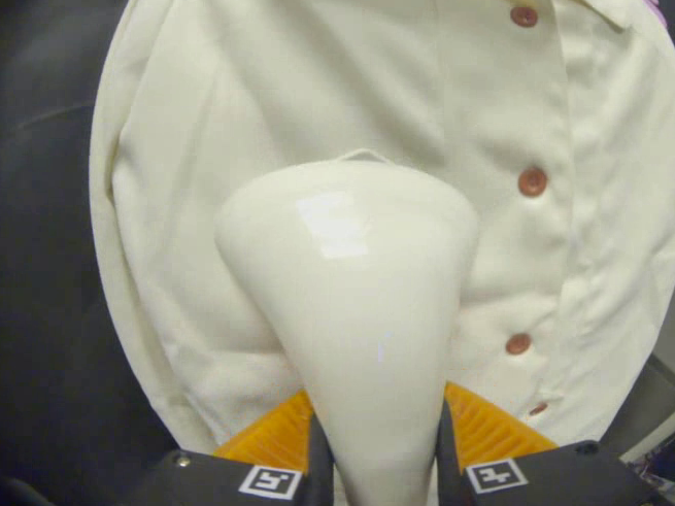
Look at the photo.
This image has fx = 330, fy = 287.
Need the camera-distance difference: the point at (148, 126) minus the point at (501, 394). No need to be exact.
-2 in
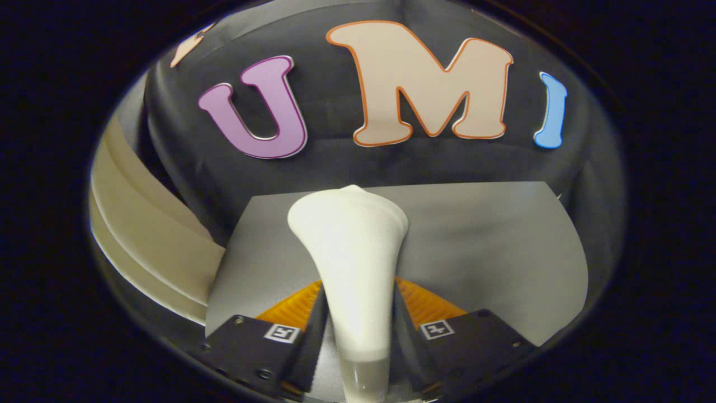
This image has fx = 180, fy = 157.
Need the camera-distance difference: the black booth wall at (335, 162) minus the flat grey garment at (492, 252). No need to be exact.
9 in
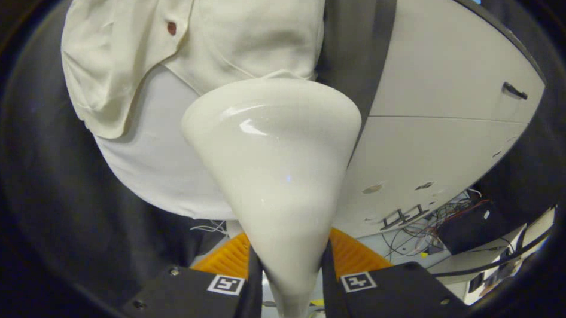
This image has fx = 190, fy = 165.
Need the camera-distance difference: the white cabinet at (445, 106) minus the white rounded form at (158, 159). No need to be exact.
-3 in
